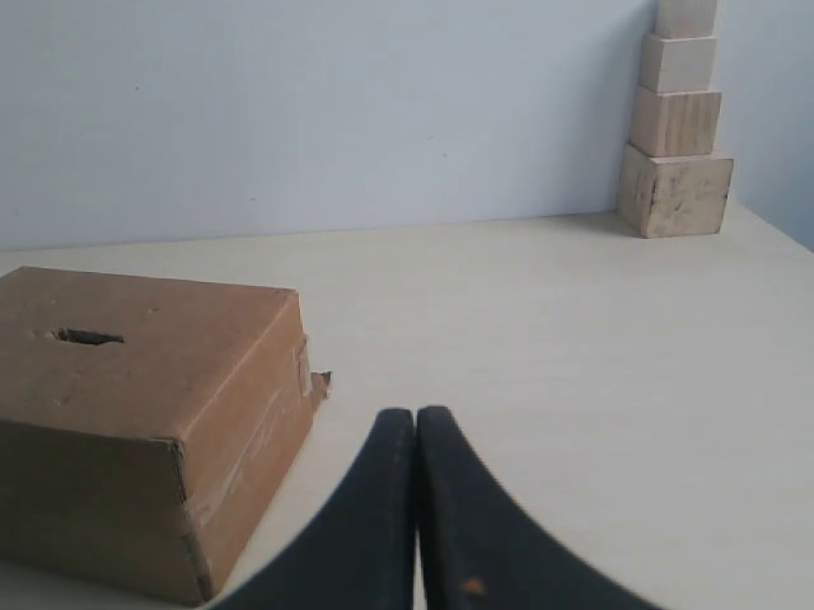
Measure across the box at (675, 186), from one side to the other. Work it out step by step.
True span ≈ 7.9 cm
Edges: (669, 236), (679, 158)
Span in pixels = sqrt((679 - 669)^2 + (236 - 158)^2) = 79 px
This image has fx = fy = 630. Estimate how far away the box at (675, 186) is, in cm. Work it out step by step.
Distance = focal length * true span / span in pixels = 630 * 7.9 / 79 = 63.0 cm
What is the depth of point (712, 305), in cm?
51.8
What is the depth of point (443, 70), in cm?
60.5
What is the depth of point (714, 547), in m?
0.320
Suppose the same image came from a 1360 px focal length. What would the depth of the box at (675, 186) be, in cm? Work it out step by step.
Distance = focal length * true span / span in pixels = 1360 * 7.9 / 79 = 136.0 cm
